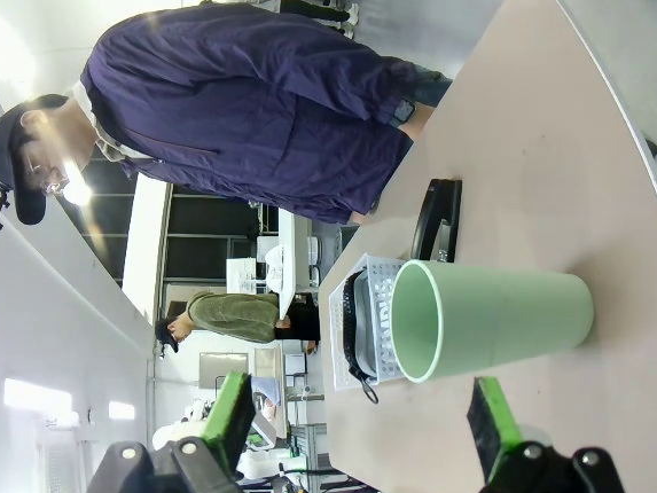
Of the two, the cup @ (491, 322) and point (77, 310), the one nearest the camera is the cup @ (491, 322).
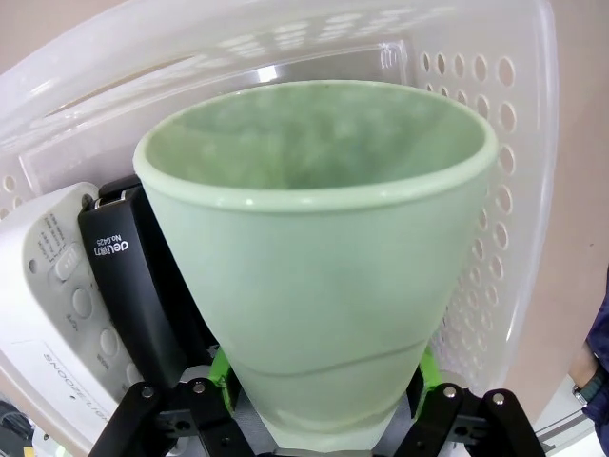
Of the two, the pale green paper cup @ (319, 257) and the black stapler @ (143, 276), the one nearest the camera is the pale green paper cup.
